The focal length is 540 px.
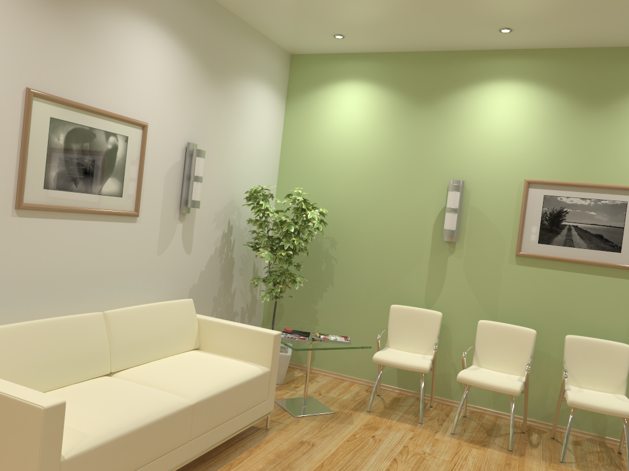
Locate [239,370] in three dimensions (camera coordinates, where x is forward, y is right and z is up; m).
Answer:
(3.76, -0.52, -0.94)

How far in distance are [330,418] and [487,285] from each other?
188cm

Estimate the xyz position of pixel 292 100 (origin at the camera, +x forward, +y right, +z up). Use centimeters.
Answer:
(588, -24, 146)

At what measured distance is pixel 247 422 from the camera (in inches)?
148

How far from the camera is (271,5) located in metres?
4.57

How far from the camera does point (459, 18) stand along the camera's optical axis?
4387 millimetres

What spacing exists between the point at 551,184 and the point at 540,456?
2.27 m

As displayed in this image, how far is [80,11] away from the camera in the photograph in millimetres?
3381

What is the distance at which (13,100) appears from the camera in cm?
305

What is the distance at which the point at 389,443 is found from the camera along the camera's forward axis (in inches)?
161

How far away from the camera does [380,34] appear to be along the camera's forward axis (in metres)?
4.96

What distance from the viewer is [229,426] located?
3.54 m

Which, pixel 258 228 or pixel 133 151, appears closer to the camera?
pixel 133 151

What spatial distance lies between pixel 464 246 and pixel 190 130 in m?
2.69

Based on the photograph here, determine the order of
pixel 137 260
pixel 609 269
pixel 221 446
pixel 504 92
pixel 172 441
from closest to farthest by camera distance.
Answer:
pixel 172 441 < pixel 221 446 < pixel 137 260 < pixel 609 269 < pixel 504 92

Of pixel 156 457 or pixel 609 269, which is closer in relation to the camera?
pixel 156 457

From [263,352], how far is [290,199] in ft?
5.40

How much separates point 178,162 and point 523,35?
308 centimetres

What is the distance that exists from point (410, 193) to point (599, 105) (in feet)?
5.87

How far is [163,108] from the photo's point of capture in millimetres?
4170

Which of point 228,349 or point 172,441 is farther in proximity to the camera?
point 228,349

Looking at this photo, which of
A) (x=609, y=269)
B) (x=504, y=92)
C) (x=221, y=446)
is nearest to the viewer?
(x=221, y=446)

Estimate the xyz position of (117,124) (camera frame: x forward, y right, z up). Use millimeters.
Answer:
(3762, -1360, 770)
